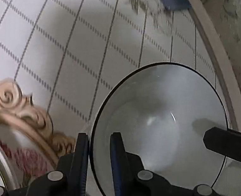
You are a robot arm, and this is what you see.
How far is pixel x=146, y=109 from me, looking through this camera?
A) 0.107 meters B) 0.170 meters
B
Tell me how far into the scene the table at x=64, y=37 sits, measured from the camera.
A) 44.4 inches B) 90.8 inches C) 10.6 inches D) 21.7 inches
C
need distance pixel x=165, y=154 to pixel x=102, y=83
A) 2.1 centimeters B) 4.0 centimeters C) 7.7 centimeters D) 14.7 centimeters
D
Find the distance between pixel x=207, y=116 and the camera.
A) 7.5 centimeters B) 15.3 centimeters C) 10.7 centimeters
B
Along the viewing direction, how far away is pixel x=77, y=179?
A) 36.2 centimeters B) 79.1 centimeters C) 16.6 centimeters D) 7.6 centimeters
D
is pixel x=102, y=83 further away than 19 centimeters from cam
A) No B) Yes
B
